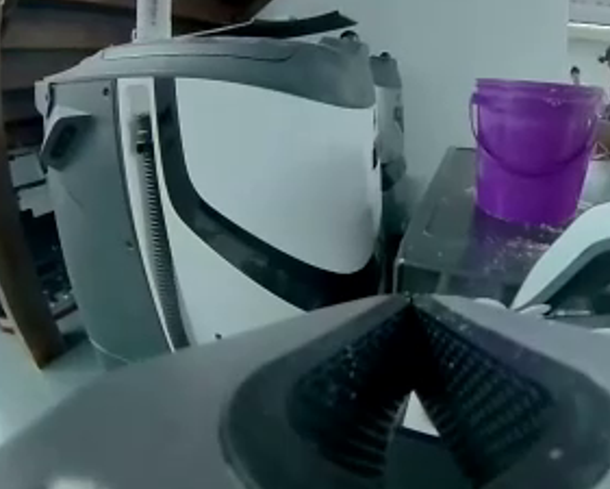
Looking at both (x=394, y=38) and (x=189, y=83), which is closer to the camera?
(x=189, y=83)

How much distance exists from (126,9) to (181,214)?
121.5cm

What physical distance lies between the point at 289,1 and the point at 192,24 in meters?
0.520

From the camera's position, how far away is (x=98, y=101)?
1.590ft

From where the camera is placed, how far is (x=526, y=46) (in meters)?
1.069

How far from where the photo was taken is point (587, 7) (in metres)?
2.172

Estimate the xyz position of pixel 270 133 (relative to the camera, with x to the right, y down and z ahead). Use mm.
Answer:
(-53, -151, 454)

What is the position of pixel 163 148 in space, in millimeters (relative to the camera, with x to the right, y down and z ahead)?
(-214, -129, 482)

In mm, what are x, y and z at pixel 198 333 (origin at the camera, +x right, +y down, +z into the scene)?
(-186, 158, 613)

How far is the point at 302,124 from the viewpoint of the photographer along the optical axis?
0.449 metres

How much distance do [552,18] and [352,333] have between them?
1706 mm

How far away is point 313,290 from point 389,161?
2.655ft

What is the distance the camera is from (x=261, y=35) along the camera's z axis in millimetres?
528

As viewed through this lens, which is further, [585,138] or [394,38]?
[394,38]

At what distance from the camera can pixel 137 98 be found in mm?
462

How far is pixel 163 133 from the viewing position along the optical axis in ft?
1.550

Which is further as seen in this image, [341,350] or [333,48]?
[333,48]

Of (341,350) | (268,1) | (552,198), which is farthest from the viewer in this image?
(268,1)

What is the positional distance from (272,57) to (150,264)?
0.387 metres

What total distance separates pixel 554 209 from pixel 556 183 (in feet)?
0.108

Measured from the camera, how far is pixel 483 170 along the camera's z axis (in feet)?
1.141

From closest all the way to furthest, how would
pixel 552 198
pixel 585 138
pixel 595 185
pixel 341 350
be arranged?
pixel 341 350 → pixel 585 138 → pixel 552 198 → pixel 595 185

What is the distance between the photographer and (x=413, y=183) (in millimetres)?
1620
